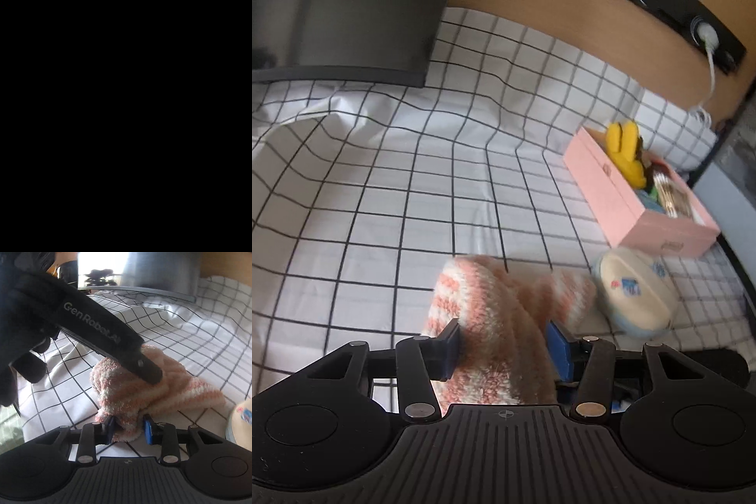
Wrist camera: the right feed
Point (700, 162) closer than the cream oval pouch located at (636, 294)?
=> no
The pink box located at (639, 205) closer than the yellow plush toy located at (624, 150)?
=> yes
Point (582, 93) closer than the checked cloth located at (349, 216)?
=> no
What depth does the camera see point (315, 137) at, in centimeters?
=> The camera is 25.9 centimeters from point (315, 137).
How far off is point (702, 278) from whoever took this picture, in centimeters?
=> Point (702, 278) sits about 36.7 centimeters away.
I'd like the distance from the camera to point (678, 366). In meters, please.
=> About 0.076 meters.
